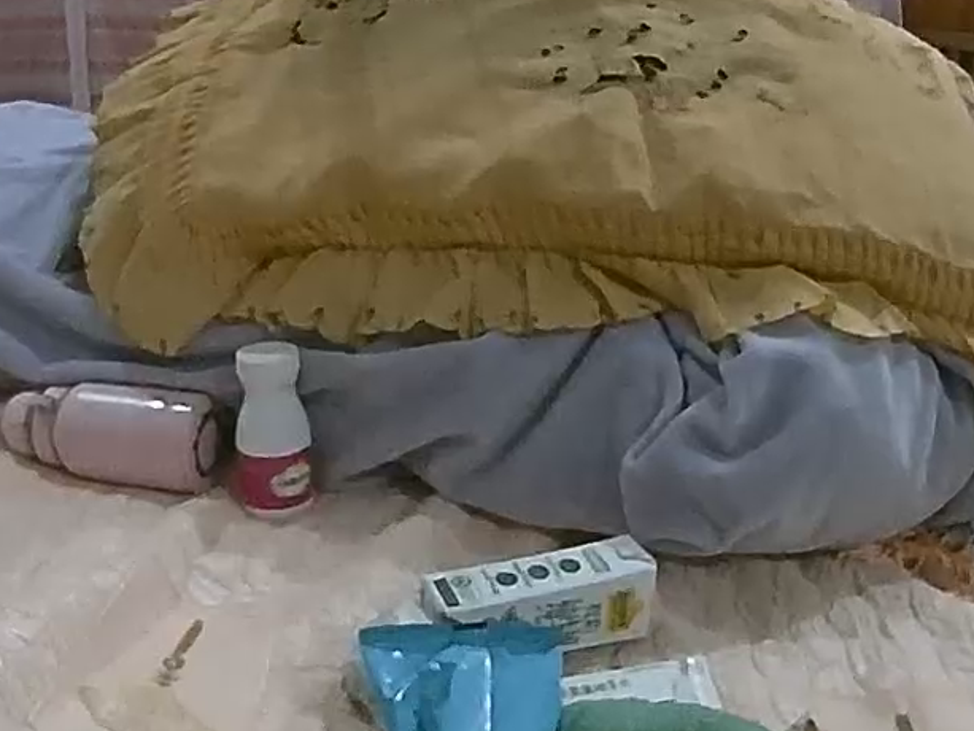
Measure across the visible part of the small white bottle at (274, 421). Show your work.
Physical size ≈ 11.0 cm
Edge pixels: (274, 342), (274, 515)
Apparent size = 515 - 342 = 173 px
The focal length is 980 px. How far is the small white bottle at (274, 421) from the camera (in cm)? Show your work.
Distance from the camera = focal length * physical size / apparent size = 980 * 11.0 / 173 = 62.3 cm
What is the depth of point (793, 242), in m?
0.533
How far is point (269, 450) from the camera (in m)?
0.615
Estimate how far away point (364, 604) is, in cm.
54.0
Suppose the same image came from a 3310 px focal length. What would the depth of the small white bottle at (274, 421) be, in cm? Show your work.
Distance from the camera = focal length * physical size / apparent size = 3310 * 11.0 / 173 = 210.5 cm
